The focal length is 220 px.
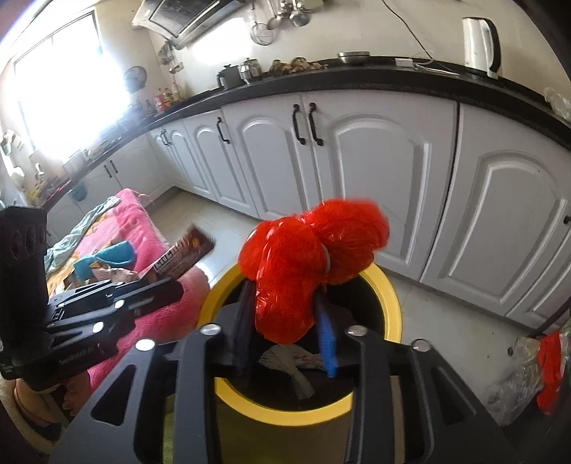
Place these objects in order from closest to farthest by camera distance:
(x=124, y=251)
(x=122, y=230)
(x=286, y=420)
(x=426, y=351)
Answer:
1. (x=426, y=351)
2. (x=286, y=420)
3. (x=124, y=251)
4. (x=122, y=230)

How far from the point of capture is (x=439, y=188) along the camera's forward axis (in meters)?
0.416

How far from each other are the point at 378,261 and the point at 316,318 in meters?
0.722

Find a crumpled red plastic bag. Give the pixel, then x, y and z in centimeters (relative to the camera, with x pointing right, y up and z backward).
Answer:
(311,264), at (1.4, -1.6, -11.4)

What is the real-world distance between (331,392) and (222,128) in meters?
0.950

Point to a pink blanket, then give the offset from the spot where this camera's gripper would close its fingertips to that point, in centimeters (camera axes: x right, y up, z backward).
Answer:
(118,221), offset (-48.3, 7.4, -37.5)

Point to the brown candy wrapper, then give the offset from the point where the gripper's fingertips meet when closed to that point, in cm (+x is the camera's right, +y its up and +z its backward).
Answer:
[184,255], offset (-8.2, 1.9, -3.6)

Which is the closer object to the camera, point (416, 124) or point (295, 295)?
point (295, 295)

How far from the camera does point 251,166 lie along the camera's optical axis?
0.868 metres

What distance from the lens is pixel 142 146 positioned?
1.466 meters

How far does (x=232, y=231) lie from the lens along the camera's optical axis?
1252 mm

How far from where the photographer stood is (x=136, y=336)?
22.2 centimetres

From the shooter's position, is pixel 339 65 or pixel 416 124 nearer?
pixel 416 124

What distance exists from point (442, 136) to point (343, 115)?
243 mm

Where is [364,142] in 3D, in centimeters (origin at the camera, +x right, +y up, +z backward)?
(19.9, 22.8, -48.1)

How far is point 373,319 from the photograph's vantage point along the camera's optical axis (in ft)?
0.923

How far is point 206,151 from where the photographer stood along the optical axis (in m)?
1.027

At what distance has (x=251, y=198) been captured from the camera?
3.448 feet

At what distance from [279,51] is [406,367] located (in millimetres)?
1368

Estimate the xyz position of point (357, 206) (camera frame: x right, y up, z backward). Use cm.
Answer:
(4.5, 1.8, -13.0)

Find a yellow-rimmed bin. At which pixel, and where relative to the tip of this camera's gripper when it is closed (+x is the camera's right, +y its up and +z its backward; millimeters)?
[391,303], offset (133, -50, -111)
